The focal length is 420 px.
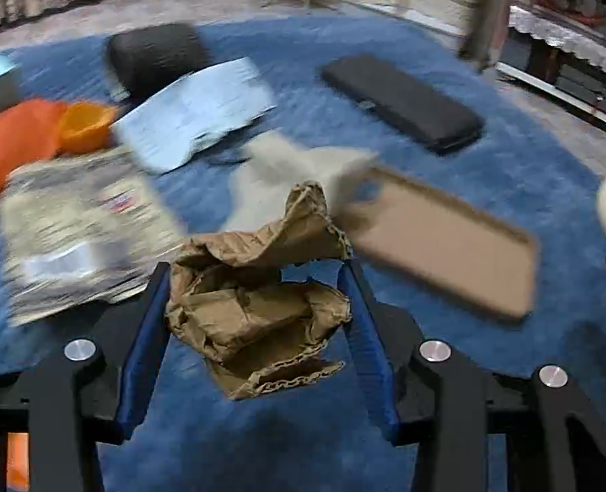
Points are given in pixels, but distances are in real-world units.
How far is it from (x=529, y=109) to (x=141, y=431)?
2.019 meters

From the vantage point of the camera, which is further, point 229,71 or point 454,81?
point 454,81

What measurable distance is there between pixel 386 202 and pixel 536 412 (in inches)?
8.02

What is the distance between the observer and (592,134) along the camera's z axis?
5.298 feet

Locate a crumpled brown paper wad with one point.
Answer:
(256, 321)

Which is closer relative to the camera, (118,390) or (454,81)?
(118,390)

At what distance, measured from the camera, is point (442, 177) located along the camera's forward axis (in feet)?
0.943

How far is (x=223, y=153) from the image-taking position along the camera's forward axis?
275 millimetres

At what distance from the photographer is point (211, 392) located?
16.4 centimetres

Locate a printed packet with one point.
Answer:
(80, 233)

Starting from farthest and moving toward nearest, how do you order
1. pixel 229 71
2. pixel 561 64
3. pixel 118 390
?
1. pixel 561 64
2. pixel 229 71
3. pixel 118 390

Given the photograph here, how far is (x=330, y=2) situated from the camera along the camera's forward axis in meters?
2.325

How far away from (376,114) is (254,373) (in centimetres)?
28.4

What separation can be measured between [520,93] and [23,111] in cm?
212.4

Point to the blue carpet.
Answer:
(256, 482)

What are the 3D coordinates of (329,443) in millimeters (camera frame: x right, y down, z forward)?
(12, 81, 156)

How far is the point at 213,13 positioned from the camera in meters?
2.040

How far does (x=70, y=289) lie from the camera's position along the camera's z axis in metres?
0.165

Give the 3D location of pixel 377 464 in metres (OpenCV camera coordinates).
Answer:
(0.032, 0.090, 0.151)

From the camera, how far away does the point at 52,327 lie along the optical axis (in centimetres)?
16.6
